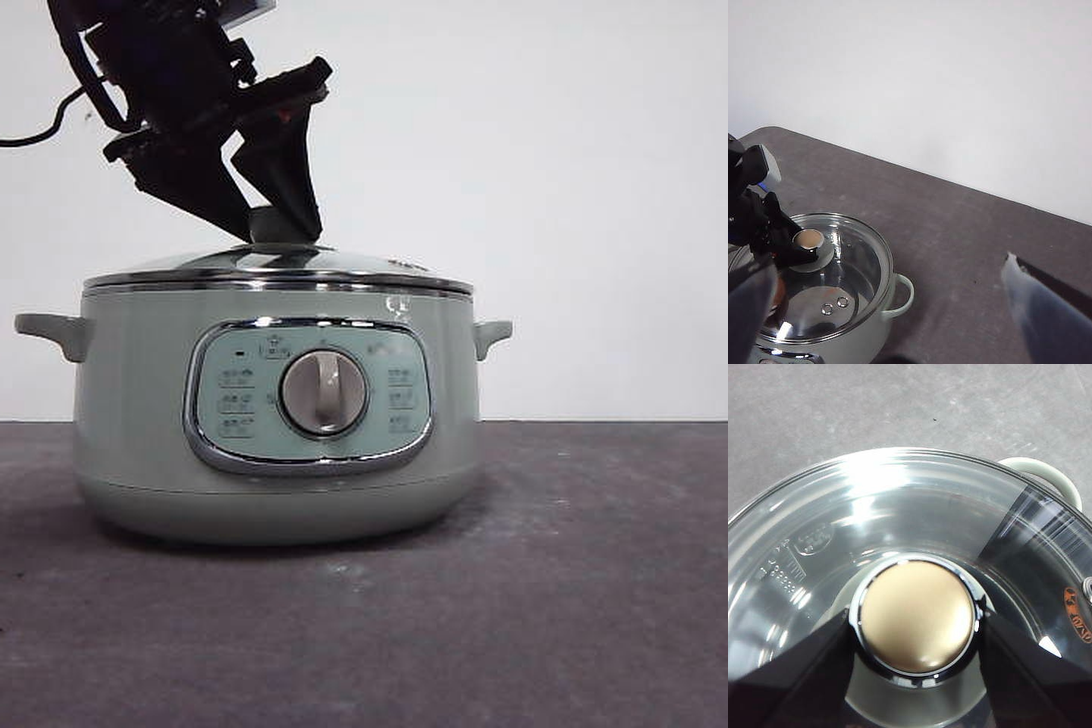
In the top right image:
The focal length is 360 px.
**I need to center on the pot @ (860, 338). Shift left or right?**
That's left.

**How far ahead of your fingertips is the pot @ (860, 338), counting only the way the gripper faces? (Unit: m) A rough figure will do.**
0.26 meters along the approach axis.

